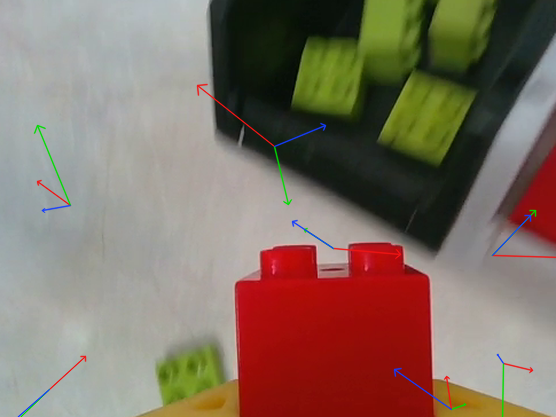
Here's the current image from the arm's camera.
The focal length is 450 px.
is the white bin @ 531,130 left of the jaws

No

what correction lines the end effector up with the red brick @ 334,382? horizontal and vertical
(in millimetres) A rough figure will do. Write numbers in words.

One millimetre left; twenty millimetres up

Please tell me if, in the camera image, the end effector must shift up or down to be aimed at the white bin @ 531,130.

Up

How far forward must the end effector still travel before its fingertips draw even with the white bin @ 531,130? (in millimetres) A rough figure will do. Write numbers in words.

Sixty-nine millimetres

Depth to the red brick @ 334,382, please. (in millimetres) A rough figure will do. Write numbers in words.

Seventy-one millimetres

